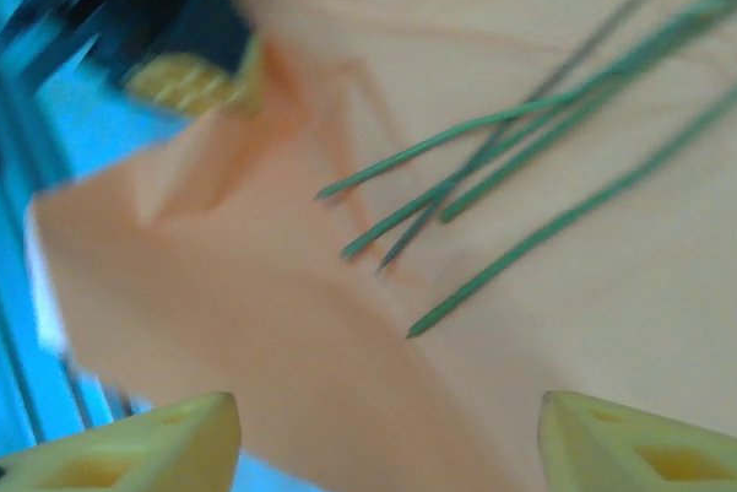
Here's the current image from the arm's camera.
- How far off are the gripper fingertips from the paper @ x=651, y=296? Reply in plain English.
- The paper @ x=651, y=296 is located 19.2cm from the end effector's fingertips.
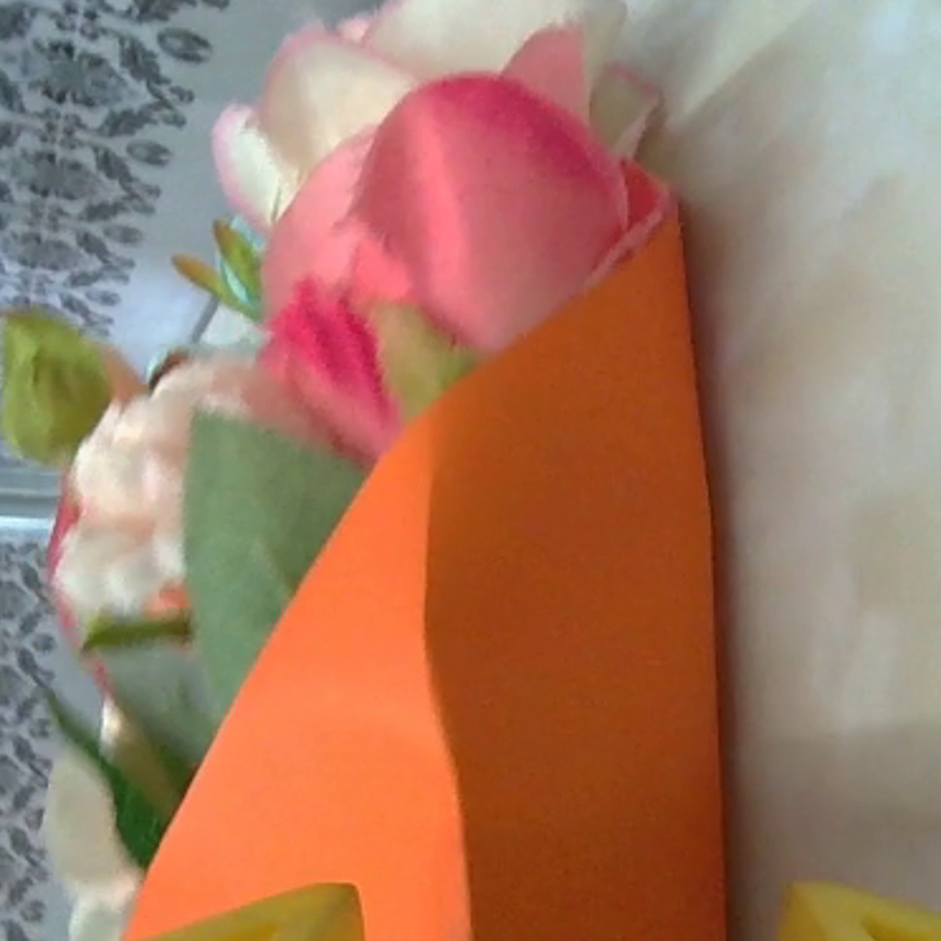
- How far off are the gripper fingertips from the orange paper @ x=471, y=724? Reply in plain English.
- The orange paper @ x=471, y=724 is located 2.5cm from the end effector's fingertips.
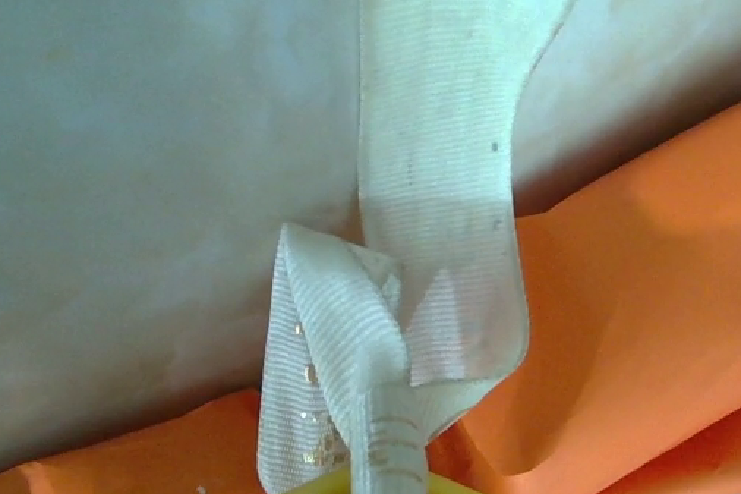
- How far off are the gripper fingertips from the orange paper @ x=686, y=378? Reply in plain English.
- The orange paper @ x=686, y=378 is located 5.5cm from the end effector's fingertips.
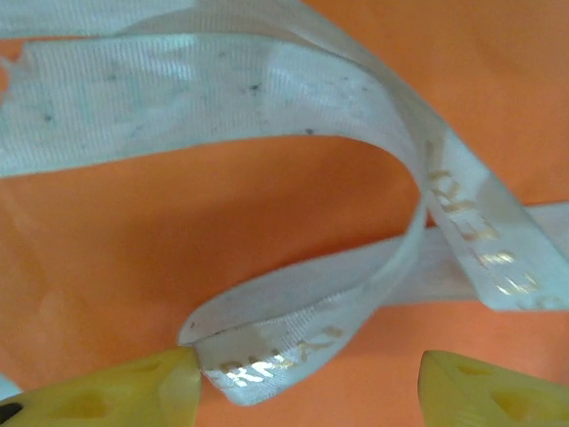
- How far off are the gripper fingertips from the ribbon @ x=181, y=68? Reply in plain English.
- The ribbon @ x=181, y=68 is located 7.4cm from the end effector's fingertips.
